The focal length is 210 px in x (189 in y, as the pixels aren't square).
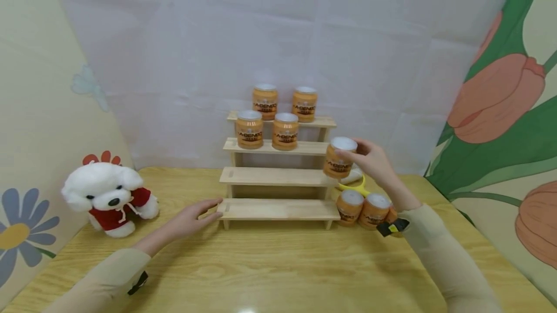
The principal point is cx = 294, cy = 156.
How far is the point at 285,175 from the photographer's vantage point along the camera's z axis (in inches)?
21.54

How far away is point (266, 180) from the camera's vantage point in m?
0.534

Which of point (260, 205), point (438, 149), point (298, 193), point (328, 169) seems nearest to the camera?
point (328, 169)

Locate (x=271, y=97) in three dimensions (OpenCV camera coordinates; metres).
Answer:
(-0.058, -0.165, 0.537)

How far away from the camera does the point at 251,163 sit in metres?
0.724

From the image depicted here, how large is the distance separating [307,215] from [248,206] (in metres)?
0.146

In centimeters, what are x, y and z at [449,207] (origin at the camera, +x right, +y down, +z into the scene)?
(48.0, 17.5, 66.0)

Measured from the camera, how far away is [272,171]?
556 mm

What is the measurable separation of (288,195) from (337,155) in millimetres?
280

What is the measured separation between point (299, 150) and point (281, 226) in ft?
0.735

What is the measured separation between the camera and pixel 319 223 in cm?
57.1

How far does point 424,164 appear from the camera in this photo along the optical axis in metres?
0.785

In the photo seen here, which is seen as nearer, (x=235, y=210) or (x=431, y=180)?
(x=235, y=210)

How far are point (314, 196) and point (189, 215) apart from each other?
0.356 metres

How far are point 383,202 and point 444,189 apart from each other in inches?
12.95

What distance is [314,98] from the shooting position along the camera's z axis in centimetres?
55.0

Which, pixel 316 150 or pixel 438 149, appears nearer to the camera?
pixel 316 150

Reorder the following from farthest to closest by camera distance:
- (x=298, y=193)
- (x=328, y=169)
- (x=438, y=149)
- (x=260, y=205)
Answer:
(x=438, y=149), (x=298, y=193), (x=260, y=205), (x=328, y=169)

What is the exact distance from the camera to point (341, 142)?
1.491 feet

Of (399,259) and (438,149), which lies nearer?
(399,259)

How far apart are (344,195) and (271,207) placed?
19.6 centimetres

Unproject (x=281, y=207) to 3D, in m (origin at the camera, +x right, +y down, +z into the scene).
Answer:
(-0.032, 0.139, 0.528)

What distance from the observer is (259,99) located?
0.536 m
